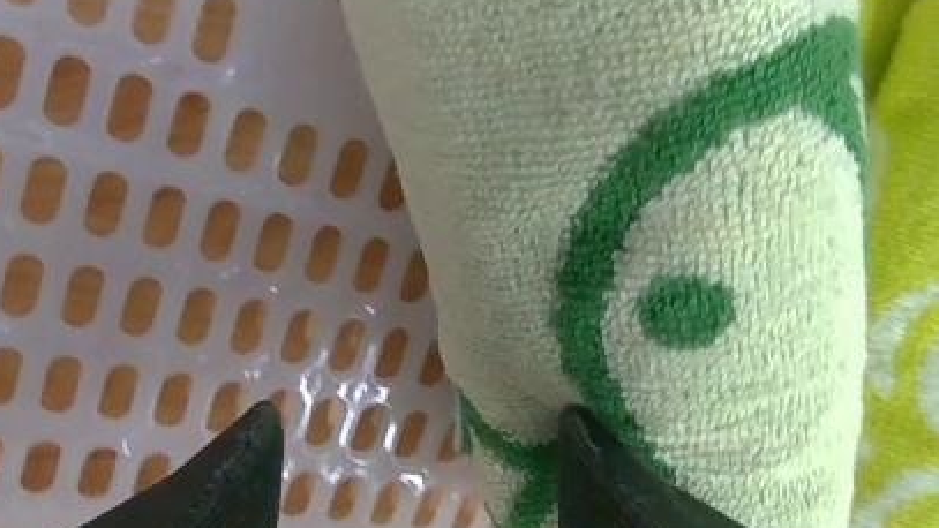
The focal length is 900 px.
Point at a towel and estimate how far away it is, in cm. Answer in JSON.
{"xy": [603, 24], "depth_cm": 10.2}
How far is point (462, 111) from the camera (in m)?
0.112
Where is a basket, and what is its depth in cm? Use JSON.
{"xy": [38, 194], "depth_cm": 14.1}
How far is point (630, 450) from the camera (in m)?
0.129
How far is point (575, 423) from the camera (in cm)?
13.3
